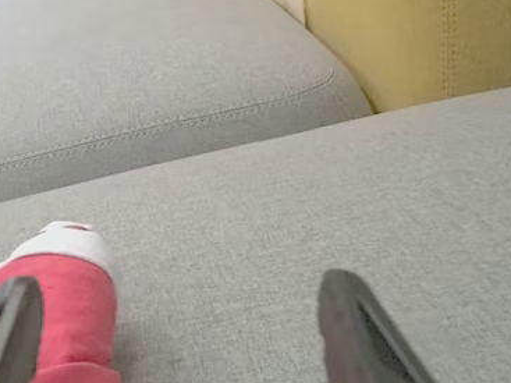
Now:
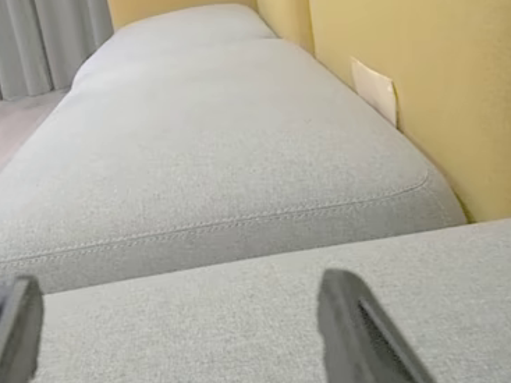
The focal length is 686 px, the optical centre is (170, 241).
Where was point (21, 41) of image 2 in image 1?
out of view
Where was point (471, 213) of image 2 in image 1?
[375, 105]
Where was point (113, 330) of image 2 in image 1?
out of view
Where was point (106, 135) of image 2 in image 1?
[1, 51]
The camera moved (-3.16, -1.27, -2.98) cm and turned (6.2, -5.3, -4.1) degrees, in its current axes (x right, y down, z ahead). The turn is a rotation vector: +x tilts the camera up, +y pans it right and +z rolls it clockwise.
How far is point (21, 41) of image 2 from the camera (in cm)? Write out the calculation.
Same point in image 1: out of view, so can't triangulate
Depth: about 373.7 cm
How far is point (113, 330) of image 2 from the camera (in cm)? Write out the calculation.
Same point in image 1: out of view, so can't triangulate
Depth: about 41.0 cm
